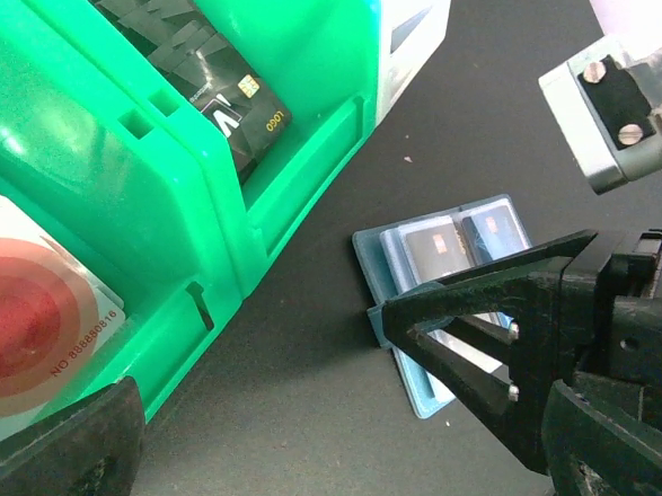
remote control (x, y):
no remote control visible
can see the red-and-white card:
true
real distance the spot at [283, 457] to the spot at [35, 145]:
14 cm
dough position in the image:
no dough visible
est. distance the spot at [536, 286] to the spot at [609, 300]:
2 cm
